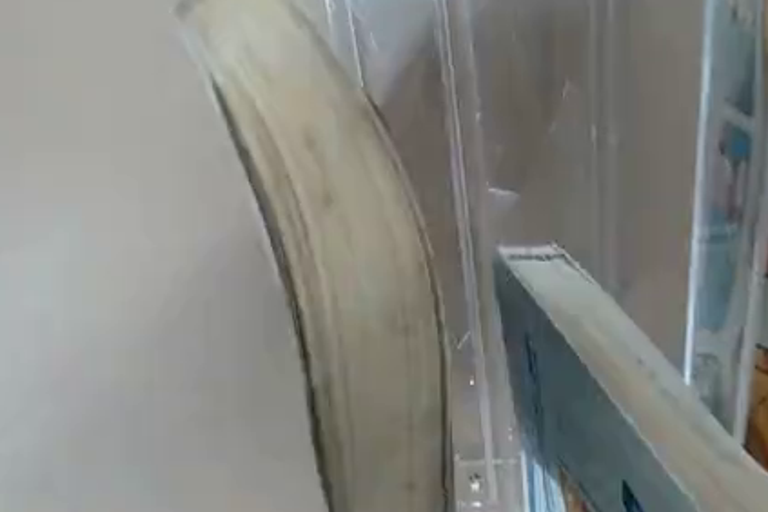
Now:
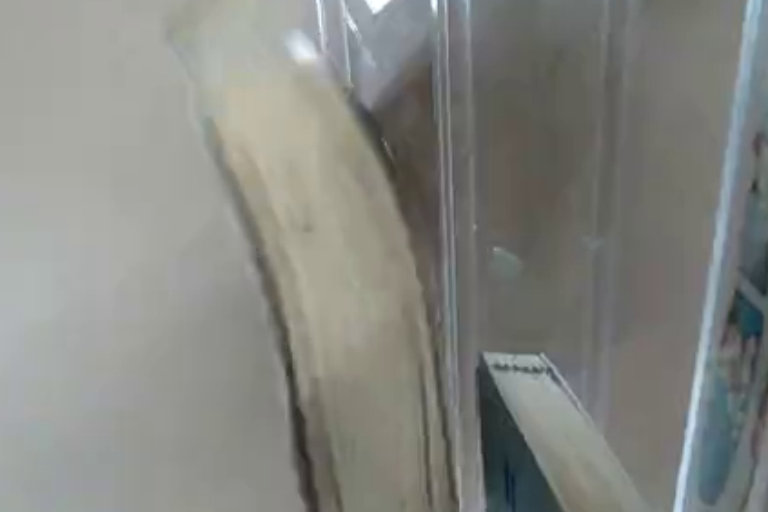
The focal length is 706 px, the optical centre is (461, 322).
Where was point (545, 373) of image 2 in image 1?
[558, 258]
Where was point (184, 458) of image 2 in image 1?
[221, 395]
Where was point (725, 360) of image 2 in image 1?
[720, 191]
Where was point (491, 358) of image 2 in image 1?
[506, 251]
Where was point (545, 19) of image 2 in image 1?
out of view
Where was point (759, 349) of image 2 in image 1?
[749, 170]
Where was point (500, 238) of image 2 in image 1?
[504, 149]
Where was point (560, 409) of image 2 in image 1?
[573, 283]
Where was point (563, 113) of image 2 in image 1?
[556, 17]
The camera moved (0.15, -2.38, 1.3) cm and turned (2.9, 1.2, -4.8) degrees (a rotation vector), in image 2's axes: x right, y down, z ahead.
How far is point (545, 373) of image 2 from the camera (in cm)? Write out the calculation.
Match in image 1: (558, 258)
Lens distortion: small
Without the rotation = (558, 258) rotated by (-2.9, -1.2, 4.8) degrees = (546, 302)
Shift in y = 302 - 373 = -71 px
Pixels from centre = 302 - 322 = -20 px
Depth = (focal length · move down - pixels from centre · move ahead) / shift = (706 · (-2.38) - (-20) · 1.3) / (-71) = (-1680.28 - (-26)) / (-71) = -1654.28 / (-71) = 23.3 cm
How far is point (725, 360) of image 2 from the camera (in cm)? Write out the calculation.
Match in image 1: (720, 191)
Lens distortion: small
Without the rotation = (720, 191) rotated by (-2.9, -1.2, 4.8) degrees = (710, 250)
Shift in y = 250 - 360 = -110 px
Pixels from centre = 250 - 322 = -72 px
Depth = (focal length · move down - pixels from centre · move ahead) / shift = (706 · (-2.38) - (-72) · 1.3) / (-110) = (-1680.28 - (-93.6)) / (-110) = -1586.68 / (-110) = 14.4 cm
